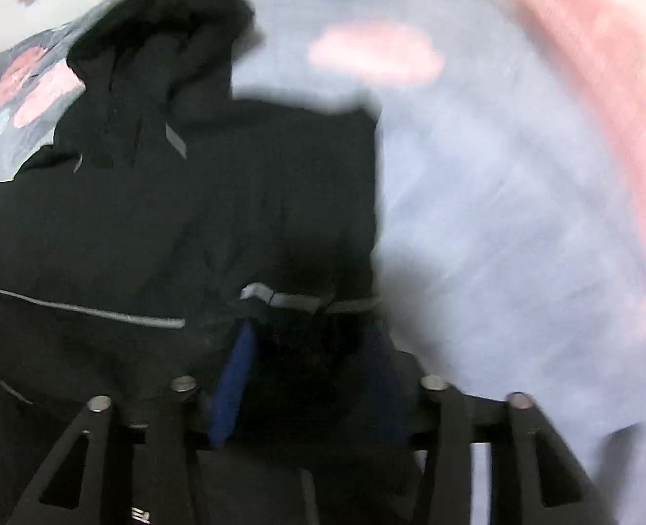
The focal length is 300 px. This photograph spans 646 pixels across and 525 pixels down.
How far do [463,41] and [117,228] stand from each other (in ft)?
1.235

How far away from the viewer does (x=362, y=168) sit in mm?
169

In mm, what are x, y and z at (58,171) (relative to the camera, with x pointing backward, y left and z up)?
(-193, 254, 85)

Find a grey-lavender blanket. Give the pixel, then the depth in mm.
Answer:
[507, 229], 169 mm

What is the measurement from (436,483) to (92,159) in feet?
0.984

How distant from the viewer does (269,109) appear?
0.192m

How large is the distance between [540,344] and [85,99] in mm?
457

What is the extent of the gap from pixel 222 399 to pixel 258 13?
407 millimetres

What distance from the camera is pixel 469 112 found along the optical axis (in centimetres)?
20.3

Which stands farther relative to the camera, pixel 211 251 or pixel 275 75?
pixel 275 75

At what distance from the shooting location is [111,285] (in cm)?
15.5

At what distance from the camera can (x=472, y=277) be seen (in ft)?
0.530

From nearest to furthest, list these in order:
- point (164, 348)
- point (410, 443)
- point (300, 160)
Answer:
1. point (410, 443)
2. point (164, 348)
3. point (300, 160)

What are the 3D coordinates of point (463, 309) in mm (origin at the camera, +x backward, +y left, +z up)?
(-156, -80, -27)

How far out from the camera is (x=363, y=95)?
0.697 feet

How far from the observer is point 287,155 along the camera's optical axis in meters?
0.174

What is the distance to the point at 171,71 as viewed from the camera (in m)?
0.210

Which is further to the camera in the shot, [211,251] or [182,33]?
[182,33]
